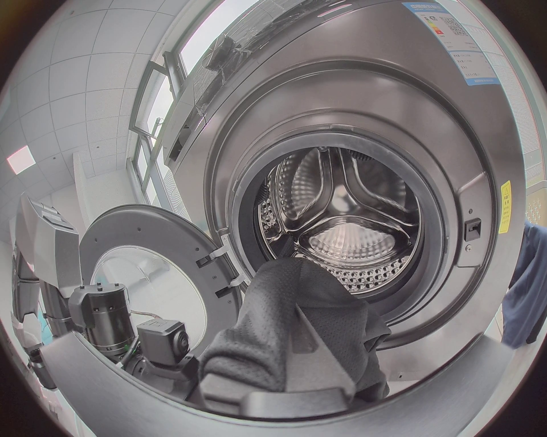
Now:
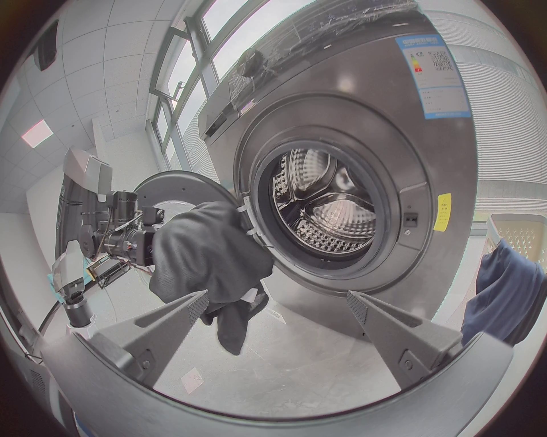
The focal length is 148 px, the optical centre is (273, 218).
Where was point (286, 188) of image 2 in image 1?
[274, 220]
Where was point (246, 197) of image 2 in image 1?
[225, 236]
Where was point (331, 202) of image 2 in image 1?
[330, 229]
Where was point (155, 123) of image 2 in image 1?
[136, 162]
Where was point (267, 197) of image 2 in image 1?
[253, 232]
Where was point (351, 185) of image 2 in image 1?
[353, 204]
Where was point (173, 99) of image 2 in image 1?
[152, 136]
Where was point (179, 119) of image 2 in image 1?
[158, 157]
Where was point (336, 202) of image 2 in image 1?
[336, 227]
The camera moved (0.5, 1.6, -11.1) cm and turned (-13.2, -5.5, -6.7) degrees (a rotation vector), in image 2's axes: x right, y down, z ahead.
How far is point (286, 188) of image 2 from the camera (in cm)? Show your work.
In image 1: (274, 220)
Lens distortion: small
With the camera's turn undone = (274, 220) rotated by (13.2, 5.5, 6.7) degrees = (290, 186)
Disparity in x = 290 - 286 = 4 px, too small to triangulate
Estimated depth ~ 66.7 cm
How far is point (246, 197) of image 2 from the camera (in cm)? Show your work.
In image 1: (225, 236)
Lens distortion: small
With the camera's turn undone = (225, 236) rotated by (13.2, 5.5, 6.7) degrees = (240, 197)
Disparity in x = 240 - 246 = -6 px, too small to triangulate
Estimated depth ~ 41.6 cm
